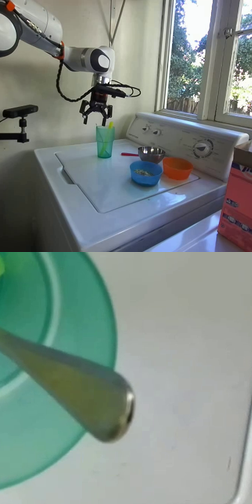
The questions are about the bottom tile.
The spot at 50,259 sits 0.283 metres from the camera.
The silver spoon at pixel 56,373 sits 0.170 metres from the camera.
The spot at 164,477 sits 0.357 metres from the camera.
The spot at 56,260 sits 0.285 metres from the camera.
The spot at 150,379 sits 0.330 metres from the camera.
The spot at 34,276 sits 0.283 metres from the camera.
